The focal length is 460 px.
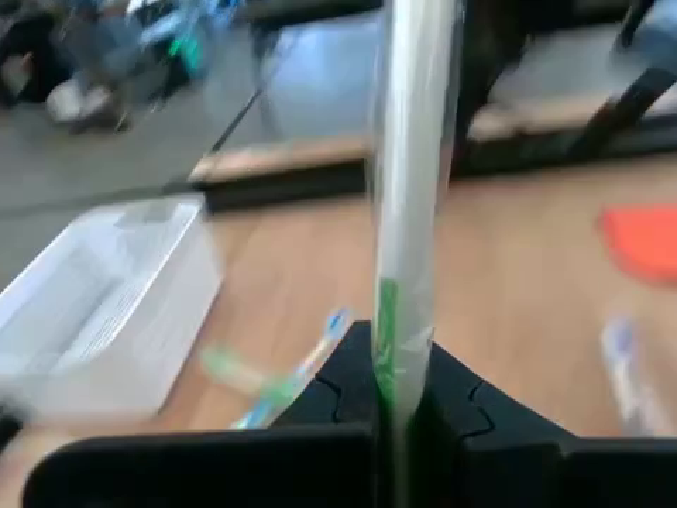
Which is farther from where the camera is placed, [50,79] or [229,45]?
[229,45]

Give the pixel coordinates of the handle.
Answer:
[384, 339]

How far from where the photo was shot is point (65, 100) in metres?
4.154

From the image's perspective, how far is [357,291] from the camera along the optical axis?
1.323 ft

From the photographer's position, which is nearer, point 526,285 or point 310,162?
point 526,285

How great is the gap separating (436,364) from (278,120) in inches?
121.76

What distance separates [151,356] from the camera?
13.24 inches

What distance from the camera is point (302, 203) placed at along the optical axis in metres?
0.547

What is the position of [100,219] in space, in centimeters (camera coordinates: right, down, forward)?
(-23.9, -3.5, 45.9)

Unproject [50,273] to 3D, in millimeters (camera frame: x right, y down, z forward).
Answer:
(-265, 18, 419)

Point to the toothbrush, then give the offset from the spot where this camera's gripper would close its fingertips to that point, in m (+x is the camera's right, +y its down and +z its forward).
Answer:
(412,155), offset (0.000, -0.034, -0.042)

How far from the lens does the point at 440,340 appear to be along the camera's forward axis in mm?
340

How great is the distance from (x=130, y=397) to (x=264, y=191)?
0.299 m

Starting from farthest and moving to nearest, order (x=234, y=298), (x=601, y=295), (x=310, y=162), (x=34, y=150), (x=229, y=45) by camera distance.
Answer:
(x=229, y=45) > (x=34, y=150) > (x=310, y=162) > (x=234, y=298) > (x=601, y=295)

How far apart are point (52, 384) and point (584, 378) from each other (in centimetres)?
35.5

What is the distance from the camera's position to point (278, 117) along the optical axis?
3033 mm

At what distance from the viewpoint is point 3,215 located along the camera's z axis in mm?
3044

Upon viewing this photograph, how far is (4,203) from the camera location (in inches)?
125.71

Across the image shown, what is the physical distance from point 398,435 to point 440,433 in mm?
10
